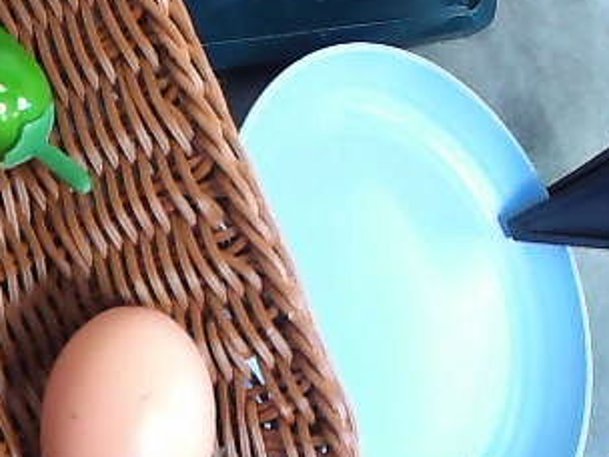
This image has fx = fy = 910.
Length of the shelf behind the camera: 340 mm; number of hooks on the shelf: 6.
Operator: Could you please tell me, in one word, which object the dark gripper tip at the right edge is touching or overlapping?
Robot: Plate
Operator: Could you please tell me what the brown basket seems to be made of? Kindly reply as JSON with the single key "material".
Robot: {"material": "wicker"}
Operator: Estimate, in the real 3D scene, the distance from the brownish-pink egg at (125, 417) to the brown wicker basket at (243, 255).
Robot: 0.055 m.
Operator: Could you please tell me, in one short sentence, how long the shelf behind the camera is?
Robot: The shelf behind the camera is 340 mm long.
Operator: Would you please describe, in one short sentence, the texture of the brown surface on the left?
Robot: It has a woven texture of interlaced strands.
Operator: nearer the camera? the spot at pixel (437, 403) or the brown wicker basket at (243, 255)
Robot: The brown wicker basket at (243, 255).
